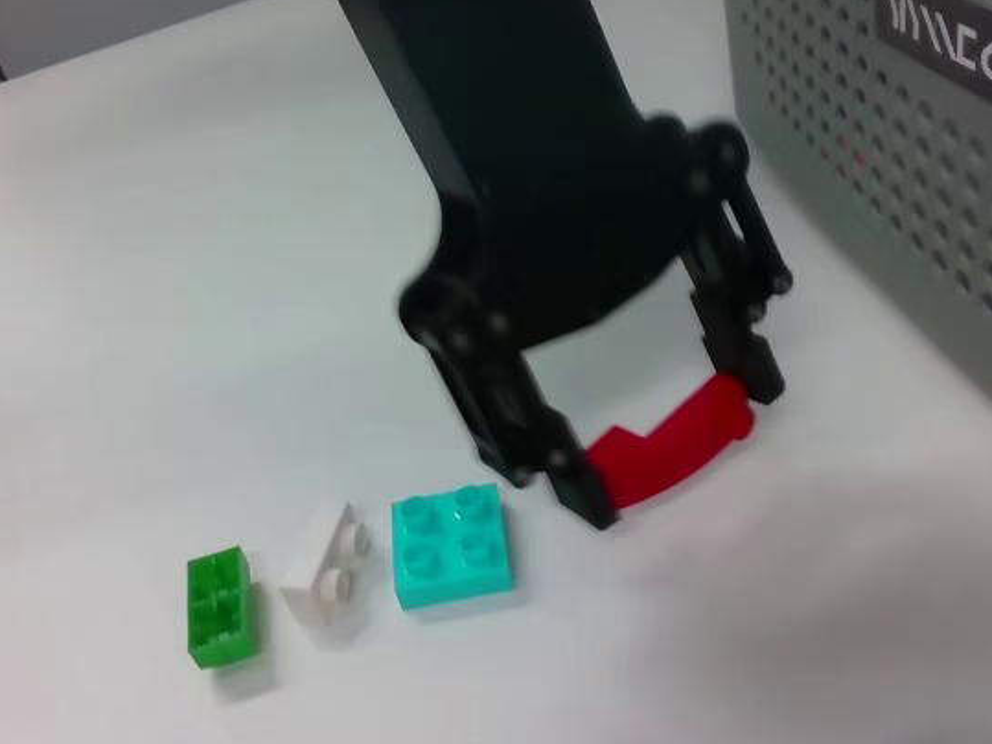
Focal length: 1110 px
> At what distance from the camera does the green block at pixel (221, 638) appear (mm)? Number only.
301
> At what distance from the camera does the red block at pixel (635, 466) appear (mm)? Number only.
285
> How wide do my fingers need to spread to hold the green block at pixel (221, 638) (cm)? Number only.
1.8
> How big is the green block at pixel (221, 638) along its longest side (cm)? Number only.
3.2
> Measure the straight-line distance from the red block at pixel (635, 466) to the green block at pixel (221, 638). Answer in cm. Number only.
12.0
